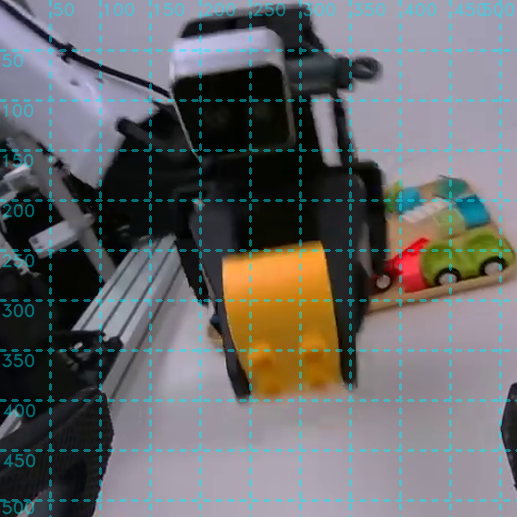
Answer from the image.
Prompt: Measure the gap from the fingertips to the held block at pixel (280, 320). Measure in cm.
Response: 4.4

